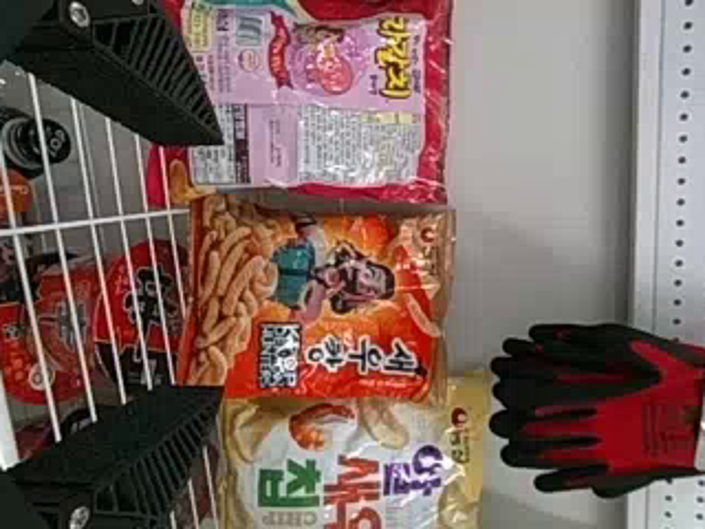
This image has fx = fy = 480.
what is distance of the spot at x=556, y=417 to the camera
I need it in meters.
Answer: 0.327m
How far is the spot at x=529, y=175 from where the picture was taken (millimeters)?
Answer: 397mm
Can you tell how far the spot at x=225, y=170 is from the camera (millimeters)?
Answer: 349mm
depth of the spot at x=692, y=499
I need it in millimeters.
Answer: 391mm
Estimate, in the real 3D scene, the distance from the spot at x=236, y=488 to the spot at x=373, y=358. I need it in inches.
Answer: 6.3in
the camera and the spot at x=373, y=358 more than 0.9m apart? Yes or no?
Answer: no
